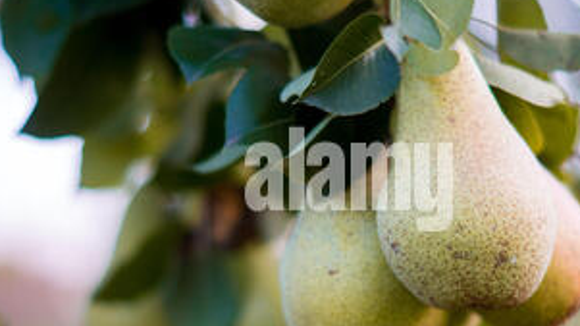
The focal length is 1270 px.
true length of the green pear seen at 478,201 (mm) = 102
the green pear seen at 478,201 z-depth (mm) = 473
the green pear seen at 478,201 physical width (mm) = 65
